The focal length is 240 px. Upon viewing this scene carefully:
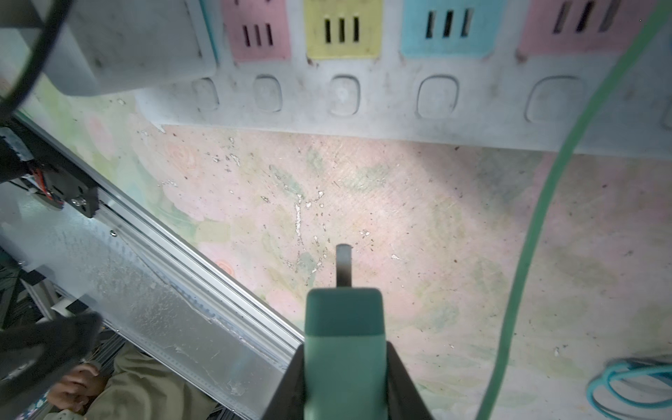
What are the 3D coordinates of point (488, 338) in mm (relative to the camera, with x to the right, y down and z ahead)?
(130, 98, 210)

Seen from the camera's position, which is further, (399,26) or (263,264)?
(263,264)

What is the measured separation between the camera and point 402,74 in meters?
0.10

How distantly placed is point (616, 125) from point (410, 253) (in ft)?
0.41

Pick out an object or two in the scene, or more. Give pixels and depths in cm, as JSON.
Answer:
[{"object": "mint-green plastic plug", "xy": [343, 328], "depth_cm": 7.4}]

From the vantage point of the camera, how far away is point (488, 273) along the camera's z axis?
174 mm

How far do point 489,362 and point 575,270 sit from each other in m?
0.12

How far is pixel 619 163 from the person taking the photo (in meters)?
0.12

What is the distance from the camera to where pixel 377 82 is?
4.14 inches

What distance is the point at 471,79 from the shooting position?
0.09 m

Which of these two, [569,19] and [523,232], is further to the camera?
[523,232]

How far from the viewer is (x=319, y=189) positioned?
183mm

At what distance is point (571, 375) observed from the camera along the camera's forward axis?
201mm

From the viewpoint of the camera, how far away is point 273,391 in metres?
0.47

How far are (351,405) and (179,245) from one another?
0.30m

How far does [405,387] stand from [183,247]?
31.0 cm

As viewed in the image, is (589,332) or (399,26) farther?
(589,332)

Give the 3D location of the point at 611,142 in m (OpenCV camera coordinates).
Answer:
(0.104, -0.028, 0.091)
